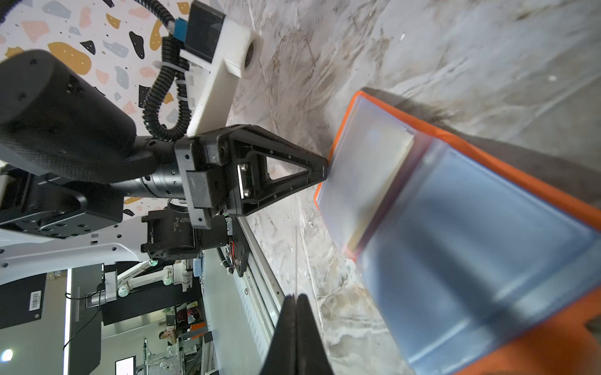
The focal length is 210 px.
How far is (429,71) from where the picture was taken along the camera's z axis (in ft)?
0.387

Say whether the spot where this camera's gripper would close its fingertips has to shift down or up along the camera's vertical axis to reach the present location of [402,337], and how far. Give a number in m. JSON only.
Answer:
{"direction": "down", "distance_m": 0.026}

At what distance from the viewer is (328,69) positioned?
18.9 cm

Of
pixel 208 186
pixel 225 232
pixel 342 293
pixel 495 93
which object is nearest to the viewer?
pixel 495 93

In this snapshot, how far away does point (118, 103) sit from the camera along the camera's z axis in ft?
1.722

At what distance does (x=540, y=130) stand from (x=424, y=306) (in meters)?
0.086

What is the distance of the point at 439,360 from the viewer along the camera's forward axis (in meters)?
0.097

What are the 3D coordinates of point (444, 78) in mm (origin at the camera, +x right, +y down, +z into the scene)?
(78, -53, 111)

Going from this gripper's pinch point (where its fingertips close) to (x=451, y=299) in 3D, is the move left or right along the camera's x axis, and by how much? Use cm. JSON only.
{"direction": "right", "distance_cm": 7.0}

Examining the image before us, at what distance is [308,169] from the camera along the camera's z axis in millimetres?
177

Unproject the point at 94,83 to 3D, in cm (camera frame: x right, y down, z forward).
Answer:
(-47.3, -22.5, 49.0)

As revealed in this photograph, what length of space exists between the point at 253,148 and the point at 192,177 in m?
0.048

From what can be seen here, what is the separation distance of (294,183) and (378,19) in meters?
0.127

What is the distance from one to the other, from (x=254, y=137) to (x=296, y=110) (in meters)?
0.088

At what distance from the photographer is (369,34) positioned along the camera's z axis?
0.151 meters

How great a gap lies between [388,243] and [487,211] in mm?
51

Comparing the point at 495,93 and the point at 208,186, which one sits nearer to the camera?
the point at 495,93

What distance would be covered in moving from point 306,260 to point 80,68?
639mm

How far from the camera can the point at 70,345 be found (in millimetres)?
627

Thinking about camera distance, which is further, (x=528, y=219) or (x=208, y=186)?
(x=208, y=186)

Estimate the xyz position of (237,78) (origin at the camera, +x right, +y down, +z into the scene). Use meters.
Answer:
(-0.050, -0.085, 0.178)

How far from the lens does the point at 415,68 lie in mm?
124

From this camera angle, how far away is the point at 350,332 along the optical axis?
173mm

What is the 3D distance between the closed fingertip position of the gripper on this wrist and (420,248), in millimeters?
69

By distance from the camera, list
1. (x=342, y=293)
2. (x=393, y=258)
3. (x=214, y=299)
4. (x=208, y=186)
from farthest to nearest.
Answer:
(x=214, y=299) > (x=342, y=293) > (x=208, y=186) > (x=393, y=258)

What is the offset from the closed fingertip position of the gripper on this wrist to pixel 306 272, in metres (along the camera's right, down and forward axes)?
(0.011, 0.036, 0.130)

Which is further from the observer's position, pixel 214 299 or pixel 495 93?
pixel 214 299
